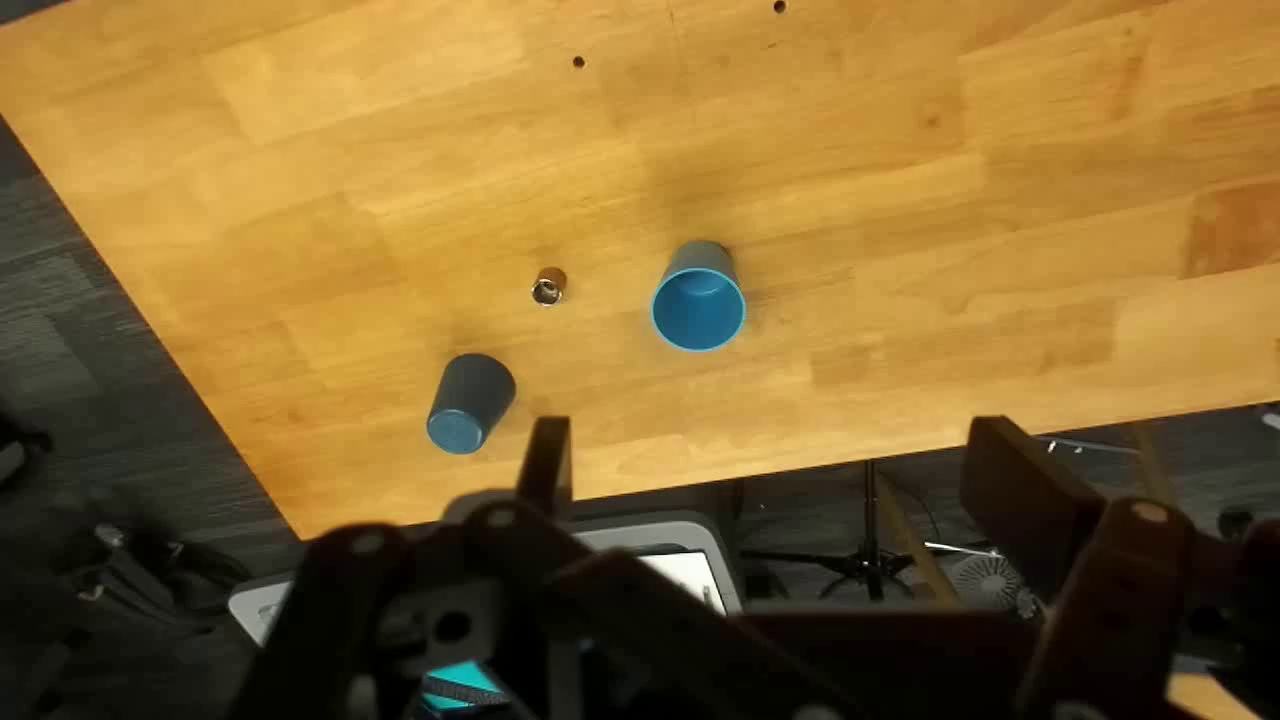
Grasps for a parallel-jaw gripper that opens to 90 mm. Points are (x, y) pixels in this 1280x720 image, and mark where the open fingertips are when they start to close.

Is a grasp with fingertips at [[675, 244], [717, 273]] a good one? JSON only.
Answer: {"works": false, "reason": "slips"}

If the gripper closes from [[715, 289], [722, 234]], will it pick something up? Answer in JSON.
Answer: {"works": true}

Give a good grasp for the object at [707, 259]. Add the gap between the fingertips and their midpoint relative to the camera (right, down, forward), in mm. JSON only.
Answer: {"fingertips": [[664, 261], [748, 264]], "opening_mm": 69, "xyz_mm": [52, -83, 605]}

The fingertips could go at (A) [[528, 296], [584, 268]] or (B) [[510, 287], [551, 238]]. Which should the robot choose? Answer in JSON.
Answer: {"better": "A", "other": "slips"}

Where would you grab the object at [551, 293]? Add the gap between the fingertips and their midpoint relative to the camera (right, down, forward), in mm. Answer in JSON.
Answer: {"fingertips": [[549, 311], [557, 247]], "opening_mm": 65, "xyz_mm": [-79, -74, 651]}

